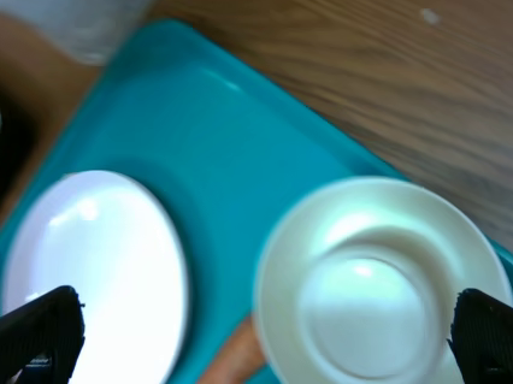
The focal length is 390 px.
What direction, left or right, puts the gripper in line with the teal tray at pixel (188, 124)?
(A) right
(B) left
B
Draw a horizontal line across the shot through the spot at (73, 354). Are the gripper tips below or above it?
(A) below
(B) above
B
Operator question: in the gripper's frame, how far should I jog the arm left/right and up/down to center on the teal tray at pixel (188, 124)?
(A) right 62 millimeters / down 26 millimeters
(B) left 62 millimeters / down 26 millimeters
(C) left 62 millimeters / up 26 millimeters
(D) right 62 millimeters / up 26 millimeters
B
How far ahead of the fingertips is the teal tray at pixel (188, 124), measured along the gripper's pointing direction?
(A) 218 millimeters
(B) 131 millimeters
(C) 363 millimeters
A
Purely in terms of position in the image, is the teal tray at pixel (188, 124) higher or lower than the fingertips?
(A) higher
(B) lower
A
